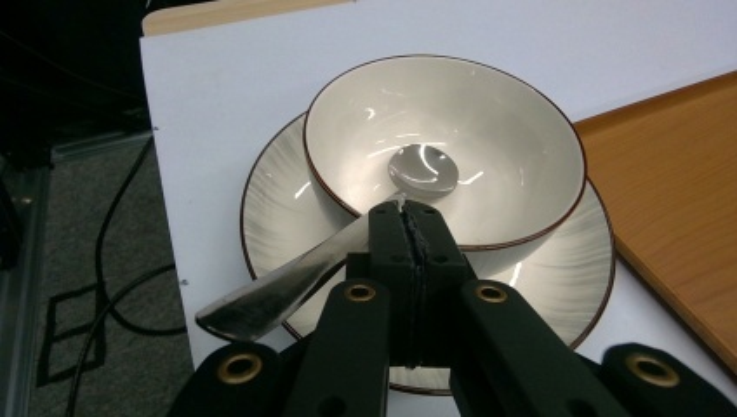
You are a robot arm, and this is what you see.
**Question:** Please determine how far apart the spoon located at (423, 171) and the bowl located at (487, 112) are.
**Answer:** 4.6 centimeters

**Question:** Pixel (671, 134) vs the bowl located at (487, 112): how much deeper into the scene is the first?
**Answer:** 9.0 centimeters

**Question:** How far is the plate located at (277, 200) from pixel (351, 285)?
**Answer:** 13.5 centimeters

